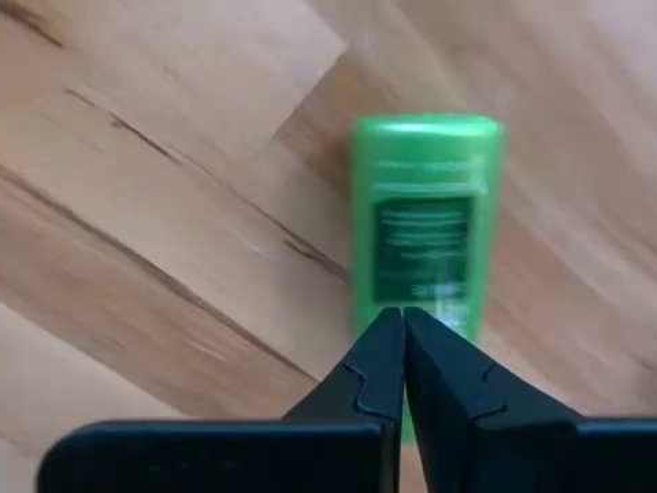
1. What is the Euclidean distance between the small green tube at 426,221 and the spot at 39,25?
Approx. 0.112 meters
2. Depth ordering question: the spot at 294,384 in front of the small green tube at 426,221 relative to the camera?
No
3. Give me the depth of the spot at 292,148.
Approx. 0.129 meters
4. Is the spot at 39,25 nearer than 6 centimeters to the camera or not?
No
